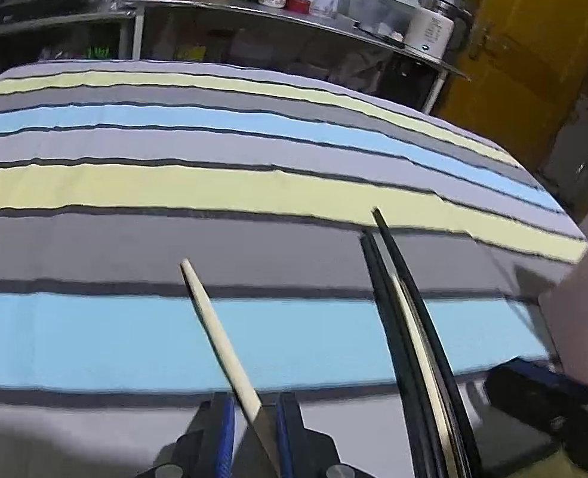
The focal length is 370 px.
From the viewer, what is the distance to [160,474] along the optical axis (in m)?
0.065

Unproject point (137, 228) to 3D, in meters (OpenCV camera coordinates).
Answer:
(-0.077, -0.007, 0.171)

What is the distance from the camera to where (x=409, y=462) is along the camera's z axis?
120 mm

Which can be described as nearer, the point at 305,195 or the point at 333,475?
the point at 333,475

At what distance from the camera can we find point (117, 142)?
0.746ft

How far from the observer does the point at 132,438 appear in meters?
0.100

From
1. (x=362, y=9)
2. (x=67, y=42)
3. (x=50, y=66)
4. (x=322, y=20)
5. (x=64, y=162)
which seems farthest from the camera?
(x=362, y=9)

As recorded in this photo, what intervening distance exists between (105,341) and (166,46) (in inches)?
51.89

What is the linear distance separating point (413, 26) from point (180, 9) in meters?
0.788

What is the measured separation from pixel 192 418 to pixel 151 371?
24 mm

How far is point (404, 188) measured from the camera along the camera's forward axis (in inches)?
11.06

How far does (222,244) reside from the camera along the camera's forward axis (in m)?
0.179

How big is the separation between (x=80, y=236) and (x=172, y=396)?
95mm

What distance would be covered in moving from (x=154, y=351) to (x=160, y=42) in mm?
1315

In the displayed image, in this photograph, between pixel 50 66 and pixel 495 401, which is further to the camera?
pixel 50 66

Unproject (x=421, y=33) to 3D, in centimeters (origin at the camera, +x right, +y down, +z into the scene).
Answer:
(43.9, -71.5, 105.3)

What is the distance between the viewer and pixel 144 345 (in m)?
0.127

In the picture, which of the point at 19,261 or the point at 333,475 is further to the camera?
the point at 19,261

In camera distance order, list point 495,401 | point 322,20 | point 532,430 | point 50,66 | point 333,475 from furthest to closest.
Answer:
1. point 322,20
2. point 50,66
3. point 532,430
4. point 495,401
5. point 333,475

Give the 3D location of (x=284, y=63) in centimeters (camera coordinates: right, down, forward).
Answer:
(-2.2, -70.6, 134.7)

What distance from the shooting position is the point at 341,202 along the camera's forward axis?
23.7cm

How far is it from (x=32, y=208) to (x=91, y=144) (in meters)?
0.074

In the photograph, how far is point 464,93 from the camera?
1.321 m
